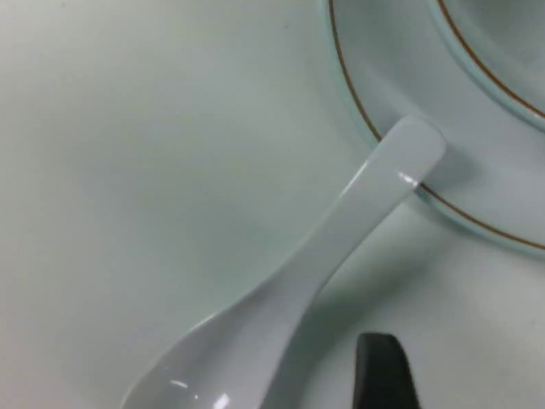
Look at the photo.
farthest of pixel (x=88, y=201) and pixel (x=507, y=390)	pixel (x=88, y=201)
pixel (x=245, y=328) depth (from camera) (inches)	8.3
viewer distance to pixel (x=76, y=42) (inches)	9.1
